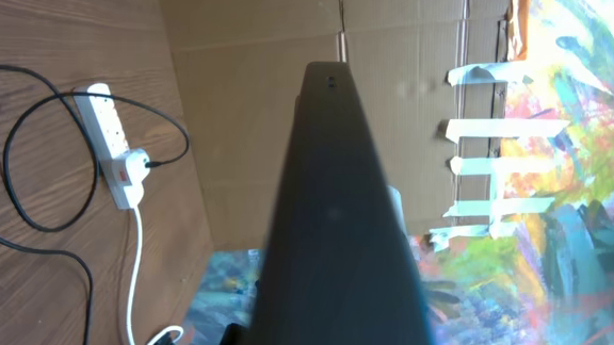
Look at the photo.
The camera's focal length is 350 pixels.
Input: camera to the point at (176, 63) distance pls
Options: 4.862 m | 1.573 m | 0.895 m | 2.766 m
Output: 0.895 m
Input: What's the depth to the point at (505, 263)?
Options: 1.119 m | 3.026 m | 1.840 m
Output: 1.119 m
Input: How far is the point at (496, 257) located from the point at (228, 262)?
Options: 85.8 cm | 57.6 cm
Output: 85.8 cm
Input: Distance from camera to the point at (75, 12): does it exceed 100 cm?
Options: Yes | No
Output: No
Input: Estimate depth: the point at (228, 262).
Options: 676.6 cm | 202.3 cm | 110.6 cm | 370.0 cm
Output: 110.6 cm
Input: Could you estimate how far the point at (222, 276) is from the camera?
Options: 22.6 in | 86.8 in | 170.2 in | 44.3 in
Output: 44.3 in
